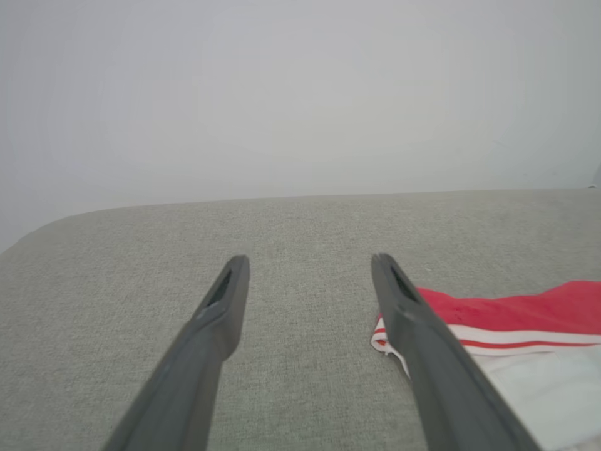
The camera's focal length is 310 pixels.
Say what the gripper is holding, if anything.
Nothing, it looks empty.
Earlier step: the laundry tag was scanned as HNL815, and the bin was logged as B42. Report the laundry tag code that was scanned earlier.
HNL815
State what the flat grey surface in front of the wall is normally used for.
It looks like a tabletop, which is normally used for putting things on.
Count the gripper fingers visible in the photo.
There are two gripper fingers.
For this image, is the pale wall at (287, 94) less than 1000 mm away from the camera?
yep
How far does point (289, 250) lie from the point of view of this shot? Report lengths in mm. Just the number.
305
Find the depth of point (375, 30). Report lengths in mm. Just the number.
454
